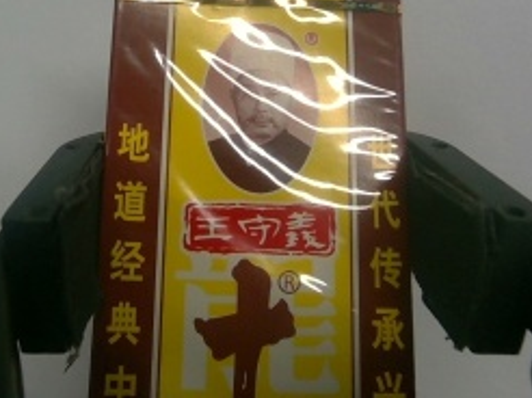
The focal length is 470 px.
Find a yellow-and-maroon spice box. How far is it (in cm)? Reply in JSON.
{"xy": [256, 254], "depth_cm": 8.3}
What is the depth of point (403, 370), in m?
0.08
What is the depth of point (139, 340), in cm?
8.0
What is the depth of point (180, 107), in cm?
8.7
